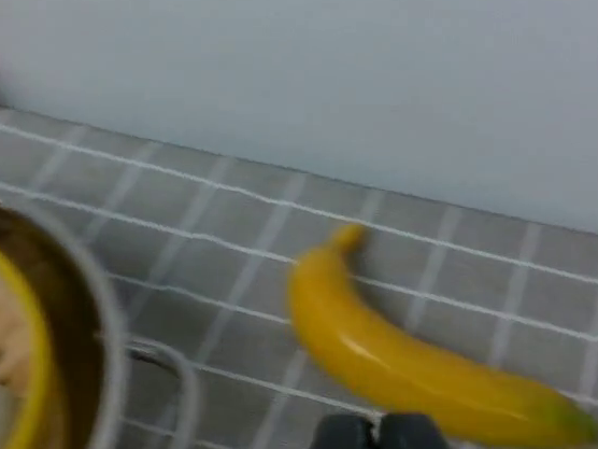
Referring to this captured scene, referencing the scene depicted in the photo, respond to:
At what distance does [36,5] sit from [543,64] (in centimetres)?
28.8

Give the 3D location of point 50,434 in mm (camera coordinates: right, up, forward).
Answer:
(-97, -82, 387)

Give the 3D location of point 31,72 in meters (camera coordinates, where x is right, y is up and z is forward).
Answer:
(-0.164, 0.093, 0.611)

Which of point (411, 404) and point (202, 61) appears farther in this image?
point (202, 61)

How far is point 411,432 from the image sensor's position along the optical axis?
0.11 m

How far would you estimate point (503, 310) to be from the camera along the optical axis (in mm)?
518

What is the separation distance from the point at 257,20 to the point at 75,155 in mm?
157

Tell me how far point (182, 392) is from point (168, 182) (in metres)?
0.15

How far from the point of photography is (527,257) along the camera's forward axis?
21.43 inches

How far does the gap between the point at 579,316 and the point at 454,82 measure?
141mm

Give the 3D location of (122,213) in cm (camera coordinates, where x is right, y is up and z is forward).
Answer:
(-10.2, 0.6, 57.1)

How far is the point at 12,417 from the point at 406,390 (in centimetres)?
17.3

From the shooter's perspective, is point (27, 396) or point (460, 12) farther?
point (460, 12)

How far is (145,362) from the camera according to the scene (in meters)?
0.50

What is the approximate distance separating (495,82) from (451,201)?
0.326ft

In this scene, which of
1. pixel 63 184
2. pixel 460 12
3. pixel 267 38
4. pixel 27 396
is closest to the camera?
pixel 27 396

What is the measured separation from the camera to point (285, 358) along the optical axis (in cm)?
49.8

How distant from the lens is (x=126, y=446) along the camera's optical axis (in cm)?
46.5

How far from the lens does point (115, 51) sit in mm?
572

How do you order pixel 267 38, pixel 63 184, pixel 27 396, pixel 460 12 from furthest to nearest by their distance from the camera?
pixel 63 184
pixel 267 38
pixel 460 12
pixel 27 396

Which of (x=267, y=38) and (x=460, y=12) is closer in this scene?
(x=460, y=12)

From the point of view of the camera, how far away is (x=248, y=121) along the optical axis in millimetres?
580

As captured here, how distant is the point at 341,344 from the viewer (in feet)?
1.53
